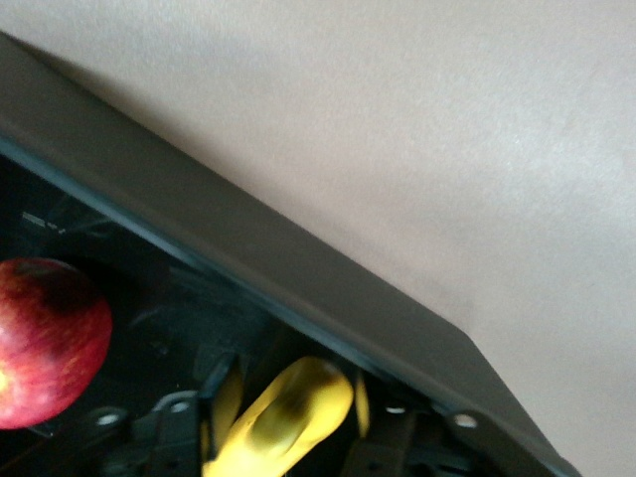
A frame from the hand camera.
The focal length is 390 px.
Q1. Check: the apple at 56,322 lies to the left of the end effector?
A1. Yes

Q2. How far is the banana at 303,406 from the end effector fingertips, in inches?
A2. Distance is 0.4 in.

